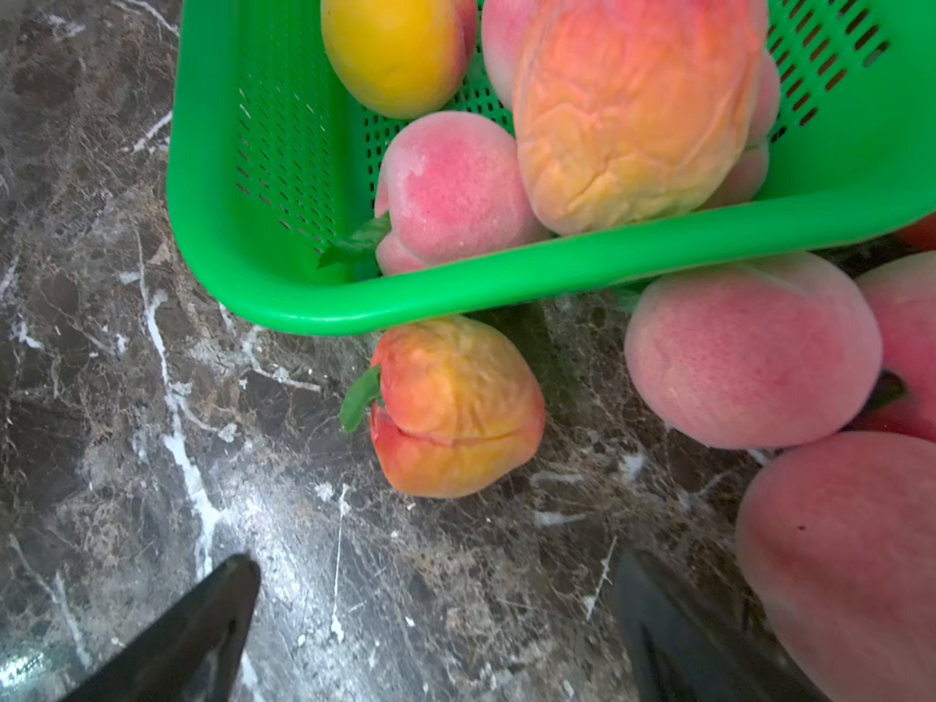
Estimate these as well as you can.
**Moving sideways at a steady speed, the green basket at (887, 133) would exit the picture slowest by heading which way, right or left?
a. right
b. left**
b.

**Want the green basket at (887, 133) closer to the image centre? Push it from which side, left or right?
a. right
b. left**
a.

